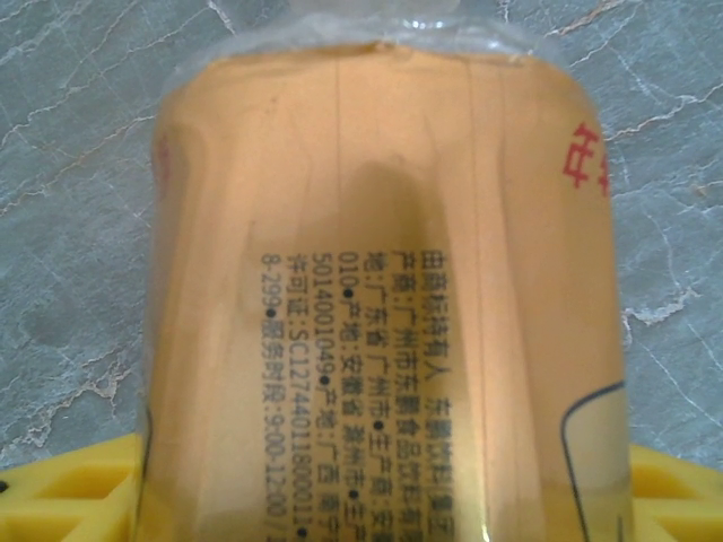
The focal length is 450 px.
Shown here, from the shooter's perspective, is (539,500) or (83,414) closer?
(539,500)

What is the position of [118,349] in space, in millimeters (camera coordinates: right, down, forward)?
(-61, 20, 112)

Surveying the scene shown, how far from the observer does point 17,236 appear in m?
0.116

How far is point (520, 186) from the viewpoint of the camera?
5.2 cm

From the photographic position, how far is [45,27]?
0.116 m

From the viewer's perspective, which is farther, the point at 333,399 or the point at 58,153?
the point at 58,153

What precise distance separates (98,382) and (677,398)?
0.137 meters

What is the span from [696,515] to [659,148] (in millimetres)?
75

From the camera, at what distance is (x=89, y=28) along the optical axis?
0.376 ft

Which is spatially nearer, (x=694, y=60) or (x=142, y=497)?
(x=142, y=497)

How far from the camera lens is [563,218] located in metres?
0.053

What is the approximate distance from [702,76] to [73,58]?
151 mm

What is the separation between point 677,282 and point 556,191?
0.064m

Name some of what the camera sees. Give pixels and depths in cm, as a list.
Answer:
- orange-labelled bottle [383, 282]: 5.1 cm

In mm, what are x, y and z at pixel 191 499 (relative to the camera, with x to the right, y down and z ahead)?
(-18, 25, 49)

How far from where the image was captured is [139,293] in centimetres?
11.2

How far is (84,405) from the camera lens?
113 millimetres

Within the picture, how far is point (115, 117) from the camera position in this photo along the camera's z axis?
0.113m
